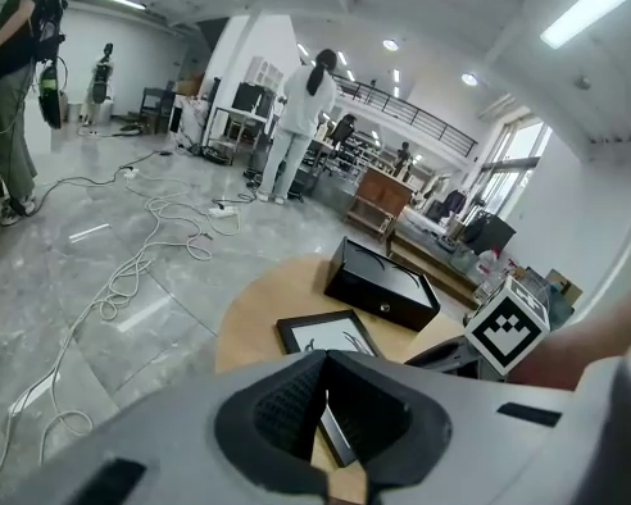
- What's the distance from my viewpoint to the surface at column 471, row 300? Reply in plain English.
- About 1.84 m from the camera.
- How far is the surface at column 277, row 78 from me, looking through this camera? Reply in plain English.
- It's 4.01 m away.
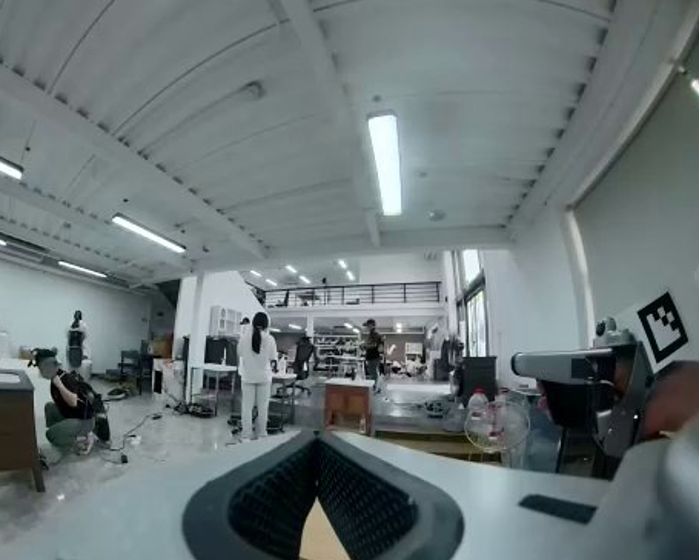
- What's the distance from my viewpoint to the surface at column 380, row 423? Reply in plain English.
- About 2.77 m from the camera.
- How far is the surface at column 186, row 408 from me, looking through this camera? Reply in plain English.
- It's 2.76 m away.
